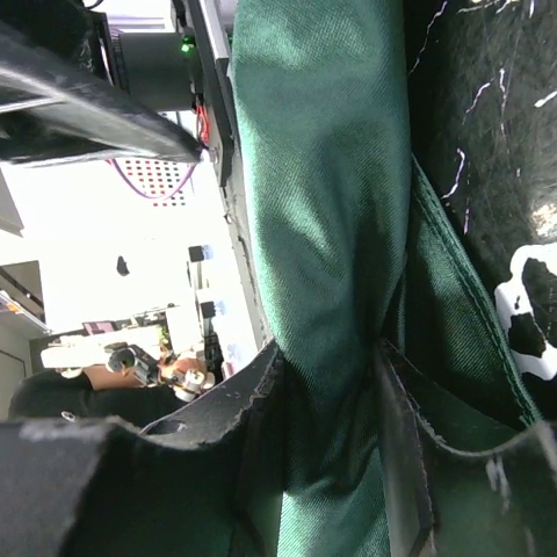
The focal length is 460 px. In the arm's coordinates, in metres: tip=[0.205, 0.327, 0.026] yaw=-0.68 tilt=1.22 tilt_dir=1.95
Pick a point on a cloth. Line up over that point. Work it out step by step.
Cloth: at (323, 196)
Going straight down, the gripper lands at: (386, 330)
Offset right in the picture ≈ 0.013 m (measured in the arm's xy plane; from this camera angle, the point appears left of the landing spot)
Offset up in the picture ≈ 0.051 m
Picture right, in the arm's axes = (cos(yaw), sin(yaw)) = (cos(-0.68), sin(-0.68)) = (0.778, -0.629)
Picture up, in the arm's axes = (-sin(yaw), cos(yaw)) = (0.629, 0.778)
Move = offset right × picture right + offset up × picture up = 0.013 × (0.778, -0.629) + 0.051 × (0.629, 0.778) = (0.042, 0.032) m
Goal = tip + move = (0.205, 0.327) + (0.042, 0.032) = (0.247, 0.359) m
Distance to move = √(0.042² + 0.032²) = 0.053 m
Lined up before moving (within 0.02 m)? 0.053 ≥ 0.02, so no
